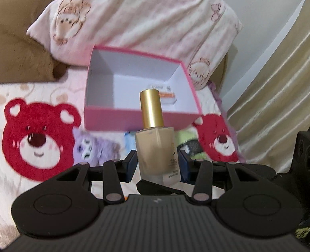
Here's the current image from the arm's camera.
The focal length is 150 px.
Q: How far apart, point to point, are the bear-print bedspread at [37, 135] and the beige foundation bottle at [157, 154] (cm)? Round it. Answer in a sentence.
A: In the real scene, the bear-print bedspread at [37, 135] and the beige foundation bottle at [157, 154] are separated by 33cm, point to point.
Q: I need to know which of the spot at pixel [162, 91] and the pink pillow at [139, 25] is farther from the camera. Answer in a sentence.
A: When the spot at pixel [162, 91] and the pink pillow at [139, 25] are compared by camera distance, the farther is the spot at pixel [162, 91].
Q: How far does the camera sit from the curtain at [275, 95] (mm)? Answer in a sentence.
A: Seen from the camera, the curtain at [275, 95] lies at a depth of 631mm.
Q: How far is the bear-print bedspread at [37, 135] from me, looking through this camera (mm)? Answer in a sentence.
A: Along the camera's viewing axis, the bear-print bedspread at [37, 135] is 287mm out.
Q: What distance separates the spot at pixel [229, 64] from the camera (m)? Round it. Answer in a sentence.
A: From where the picture was taken, the spot at pixel [229, 64] is about 0.84m away.
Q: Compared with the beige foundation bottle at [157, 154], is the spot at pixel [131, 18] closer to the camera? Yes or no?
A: no
